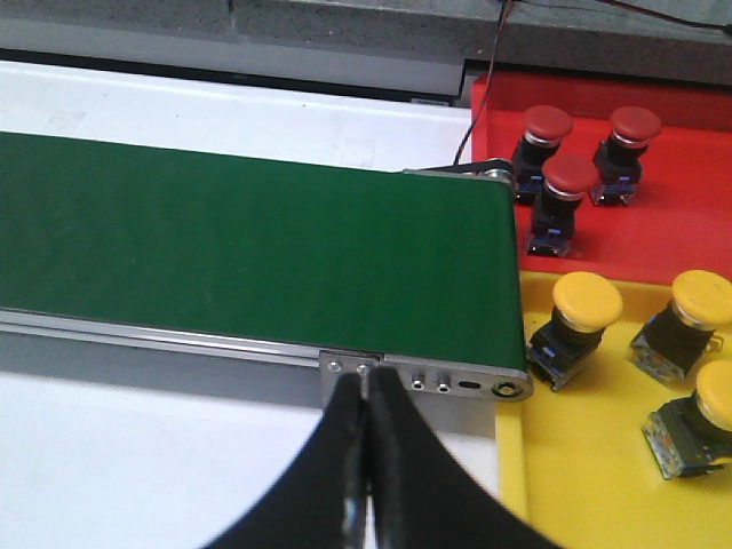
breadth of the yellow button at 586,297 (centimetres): 3.6
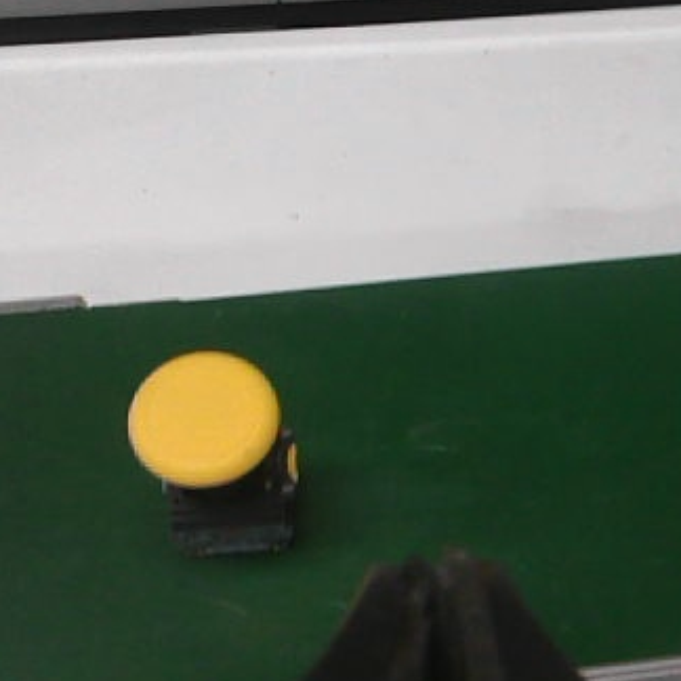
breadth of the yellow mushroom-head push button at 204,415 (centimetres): 4.0
